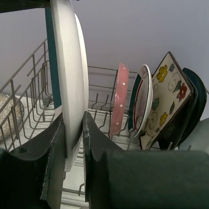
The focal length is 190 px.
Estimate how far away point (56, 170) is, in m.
0.090
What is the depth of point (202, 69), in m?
0.552
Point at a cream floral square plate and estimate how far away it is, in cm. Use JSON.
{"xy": [165, 98], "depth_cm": 47.0}
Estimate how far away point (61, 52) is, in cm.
11.6
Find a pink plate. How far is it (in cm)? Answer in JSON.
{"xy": [119, 98], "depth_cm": 41.9}
